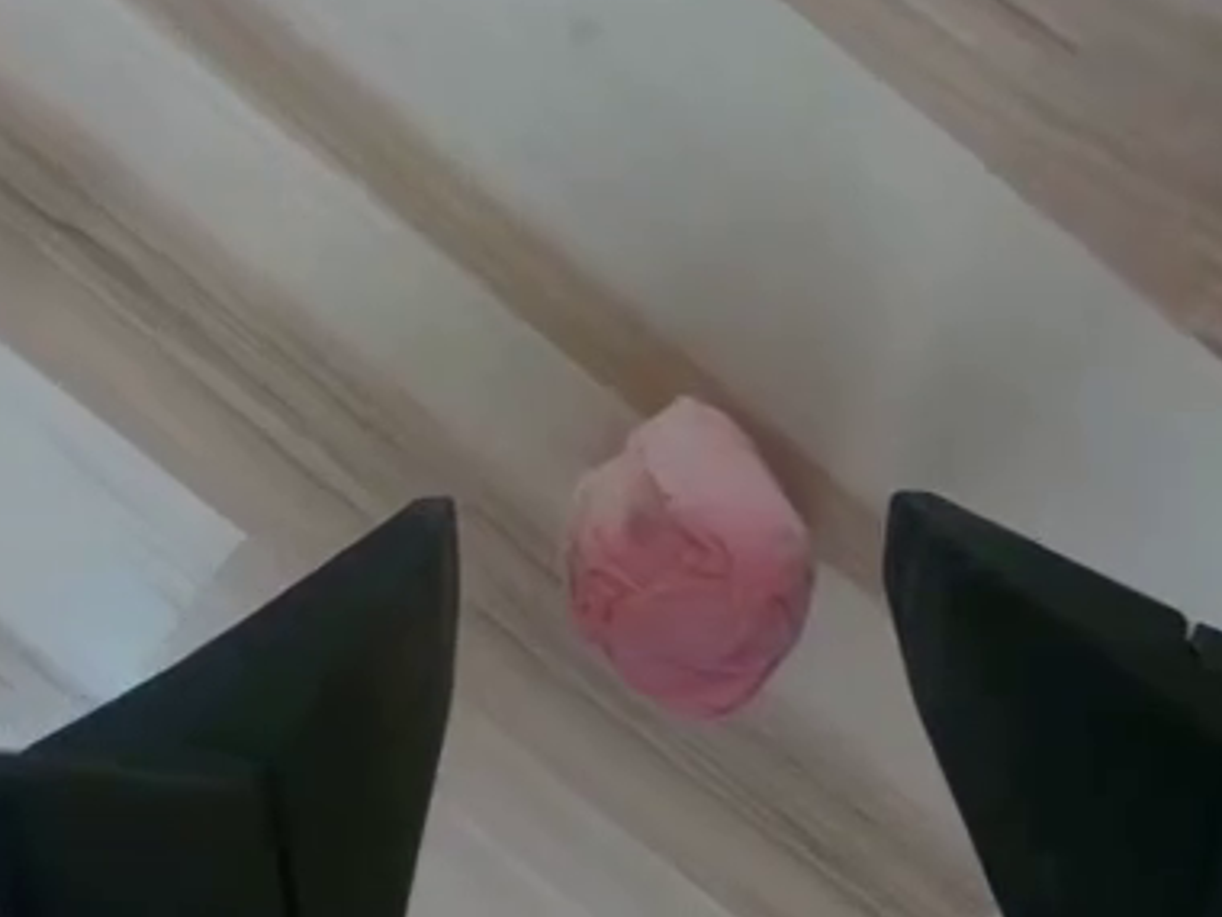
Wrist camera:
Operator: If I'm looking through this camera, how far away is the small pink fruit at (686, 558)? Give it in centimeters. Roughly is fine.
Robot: 10 centimeters
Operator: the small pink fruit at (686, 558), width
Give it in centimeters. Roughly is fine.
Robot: 3 centimeters
